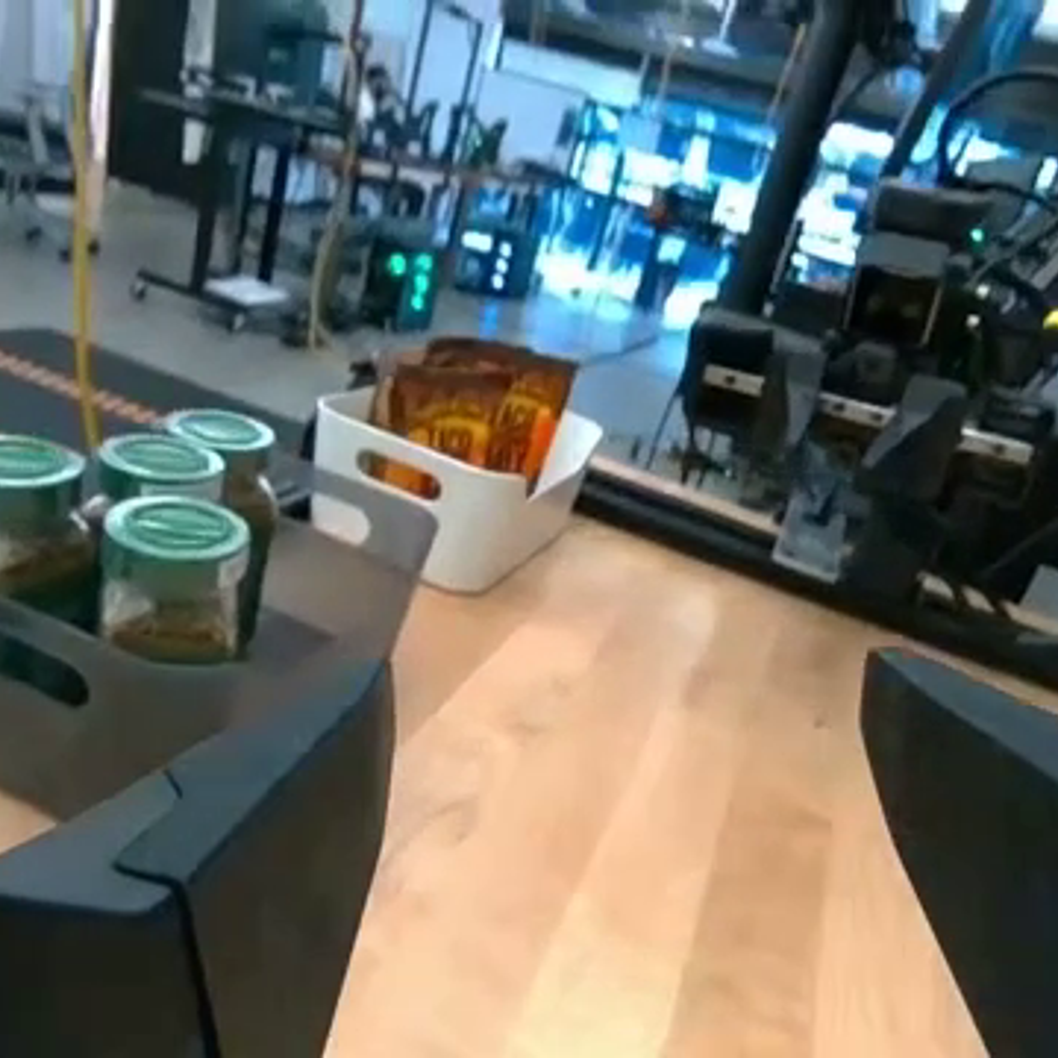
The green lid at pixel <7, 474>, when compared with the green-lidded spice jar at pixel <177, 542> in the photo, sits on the left.
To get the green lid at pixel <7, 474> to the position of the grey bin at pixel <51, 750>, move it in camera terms 1 centimetre to the right, 9 centimetres down and 1 centimetre forward.
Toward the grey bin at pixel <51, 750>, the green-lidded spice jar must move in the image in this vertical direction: down.
